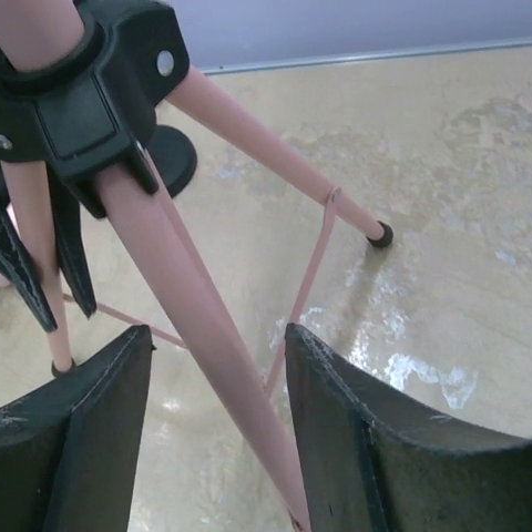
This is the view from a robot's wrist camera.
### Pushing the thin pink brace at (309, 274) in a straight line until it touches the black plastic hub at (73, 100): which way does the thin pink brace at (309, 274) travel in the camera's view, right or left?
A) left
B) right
A

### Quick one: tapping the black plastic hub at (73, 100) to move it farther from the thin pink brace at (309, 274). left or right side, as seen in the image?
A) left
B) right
B

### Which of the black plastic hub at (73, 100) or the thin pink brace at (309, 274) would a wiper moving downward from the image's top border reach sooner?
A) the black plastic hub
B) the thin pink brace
A

